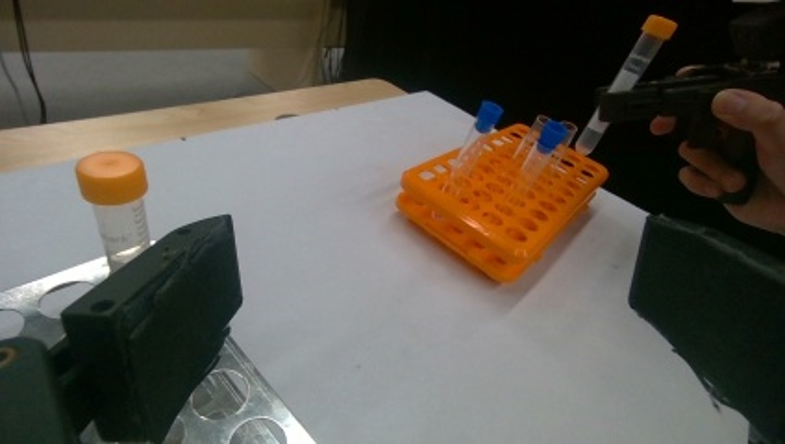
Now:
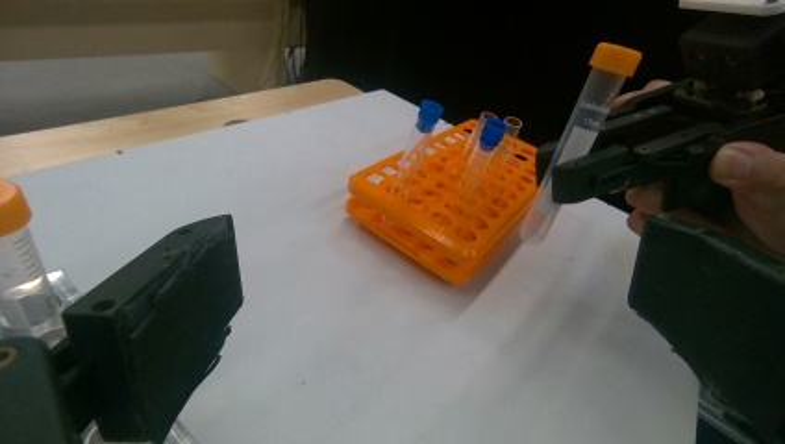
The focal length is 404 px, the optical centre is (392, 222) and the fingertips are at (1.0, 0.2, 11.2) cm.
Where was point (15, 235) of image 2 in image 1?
[132, 204]
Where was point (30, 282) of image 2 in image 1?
[135, 247]
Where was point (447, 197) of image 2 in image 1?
[497, 197]
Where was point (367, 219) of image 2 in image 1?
[417, 215]
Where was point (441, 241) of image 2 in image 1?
[492, 239]
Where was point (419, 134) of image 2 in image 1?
[476, 134]
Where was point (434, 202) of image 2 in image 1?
[484, 202]
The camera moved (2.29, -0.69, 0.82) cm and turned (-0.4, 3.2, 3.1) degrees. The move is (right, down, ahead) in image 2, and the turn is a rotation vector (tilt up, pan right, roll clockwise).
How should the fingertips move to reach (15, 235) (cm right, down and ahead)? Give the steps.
Match in image 1: (132, 204)
Lens distortion: small
Without the rotation = (132, 204) rotated by (0.4, -3.2, -3.1) degrees = (98, 216)
Disparity in x = 98 − 15 = 83 px
Pixels from centre = 98 − 392 = -294 px
Depth = (focal length × move right − pixels from centre × move ahead) / disparity = (404 × 2.29 − (-294) × 0.82) / 83 = (925.16 − (-241.08)) / 83 = 1166.24 / 83 = 14.1 cm
Right of the camera = (x − centre x) × depth / focal length = (15 − 392) × 14.1 / 404 = -13.2 cm
Down from the camera = (y − centre y) × depth / focal length = (235 − 222) × 14.1 / 404 = 0.5 cm
Offset = (right, down, depth) − fingertips = (-13.2, 0.5, 14.1) − (1.0, 0.2, 11.2) = (-14.2, 0.3, 2.9) cm
Would closing now pinch that exact spot? no
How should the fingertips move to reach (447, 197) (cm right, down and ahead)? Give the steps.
Match in image 1: (497, 197)
Lens distortion: small
Without the rotation = (497, 197) rotated by (0.4, -3.2, -3.1) degrees = (472, 190)
Disparity in x = 472 − 447 = 25 px
Pixels from centre = 472 − 392 = 80 px
Depth = (focal length × move right − pixels from centre × move ahead) / disparity = (404 × 2.29 − 80 × 0.82) / 25 = (925.16 − 65.6) / 25 = 859.56 / 25 = 34.4 cm
Right of the camera = (x − centre x) × depth / focal length = (447 − 392) × 34.4 / 404 = 4.7 cm
Down from the camera = (y − centre y) × depth / focal length = (197 − 222) × 34.4 / 404 = -2.1 cm
Offset = (right, down, depth) − fingertips = (4.7, -2.1, 34.4) − (1.0, 0.2, 11.2) = (3.7, -2.3, 23.2) cm
Would closing now pinch that exact spot? no
